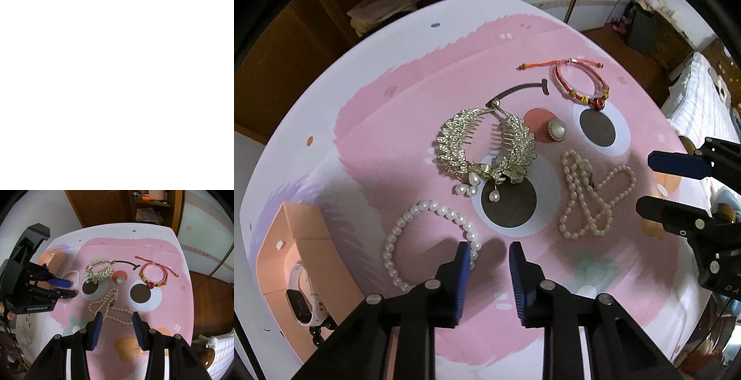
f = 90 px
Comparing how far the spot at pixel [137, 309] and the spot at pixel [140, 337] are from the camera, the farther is the spot at pixel [137, 309].
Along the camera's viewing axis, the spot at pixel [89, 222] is 1105 mm out.
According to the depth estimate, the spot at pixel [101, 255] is 233 mm from the camera.
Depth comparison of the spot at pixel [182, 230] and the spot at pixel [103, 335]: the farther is the spot at pixel [182, 230].
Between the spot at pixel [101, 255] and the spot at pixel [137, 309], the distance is 170 mm.
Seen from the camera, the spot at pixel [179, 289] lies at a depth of 158 mm.
